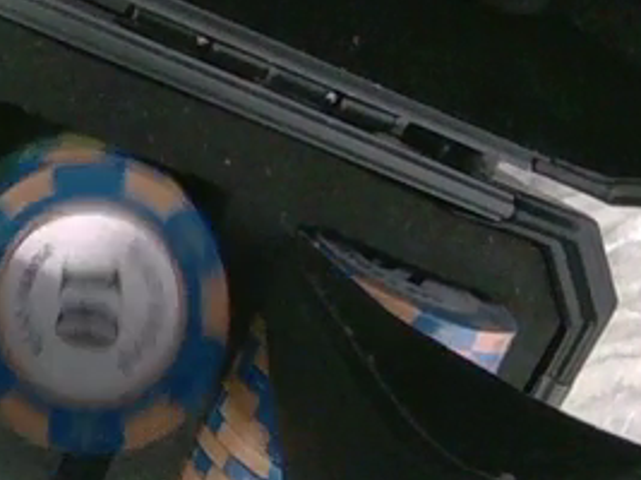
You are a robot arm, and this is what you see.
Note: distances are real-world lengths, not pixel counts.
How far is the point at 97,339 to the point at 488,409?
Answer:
6.1 cm
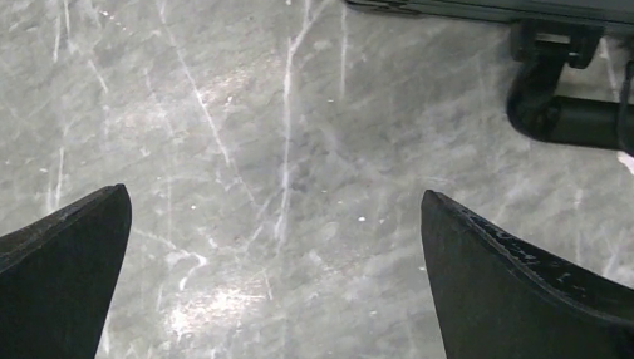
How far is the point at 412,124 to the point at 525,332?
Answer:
22.1 cm
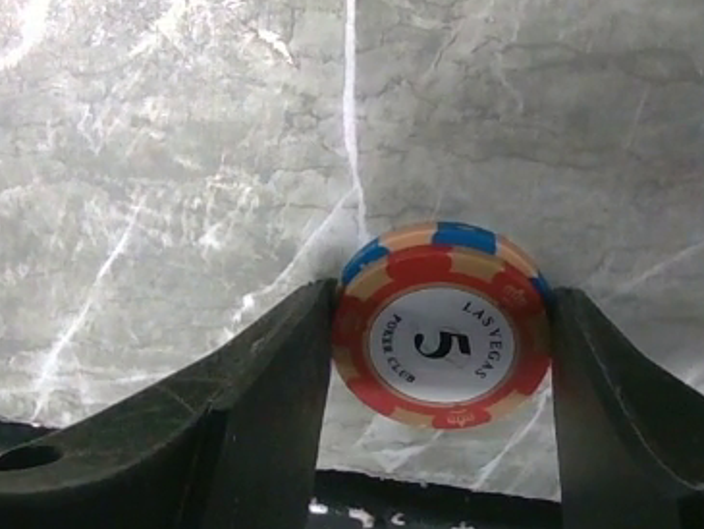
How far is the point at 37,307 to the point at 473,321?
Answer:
8.1 cm
